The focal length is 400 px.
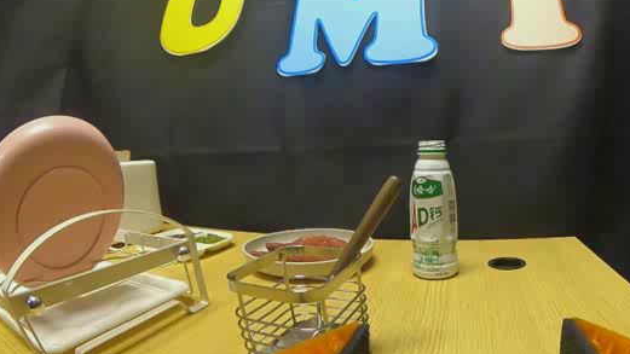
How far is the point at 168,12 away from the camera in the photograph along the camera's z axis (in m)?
0.951

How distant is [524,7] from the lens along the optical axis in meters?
0.642

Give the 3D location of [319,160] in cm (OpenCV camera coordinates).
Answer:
(0.9, -3.8, 80.1)

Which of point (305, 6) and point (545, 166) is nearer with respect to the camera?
point (545, 166)

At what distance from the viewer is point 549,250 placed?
529 millimetres

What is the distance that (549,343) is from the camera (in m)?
0.252

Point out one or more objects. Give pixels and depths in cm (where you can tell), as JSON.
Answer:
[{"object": "spoon", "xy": [365, 222]}, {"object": "white wire dish rack", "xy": [77, 301]}, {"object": "small white bottle", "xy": [435, 209], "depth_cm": 46.7}, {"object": "plate", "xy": [48, 198]}, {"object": "wire basket", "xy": [298, 312]}, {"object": "shallow dish", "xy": [308, 248], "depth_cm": 35.6}]

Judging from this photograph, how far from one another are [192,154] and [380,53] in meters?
0.492

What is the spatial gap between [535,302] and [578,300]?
1.83 inches

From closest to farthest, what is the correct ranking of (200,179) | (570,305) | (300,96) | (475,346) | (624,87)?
(475,346), (570,305), (624,87), (300,96), (200,179)

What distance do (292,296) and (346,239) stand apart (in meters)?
0.382

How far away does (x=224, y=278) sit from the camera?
0.528 m

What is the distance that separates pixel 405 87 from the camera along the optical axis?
0.736 meters

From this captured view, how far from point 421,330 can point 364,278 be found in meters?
0.191

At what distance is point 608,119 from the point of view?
584 mm

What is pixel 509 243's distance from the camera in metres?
0.627

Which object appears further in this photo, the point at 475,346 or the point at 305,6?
the point at 305,6

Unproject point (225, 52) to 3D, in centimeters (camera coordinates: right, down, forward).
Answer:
(-23.0, -31.9, 88.0)
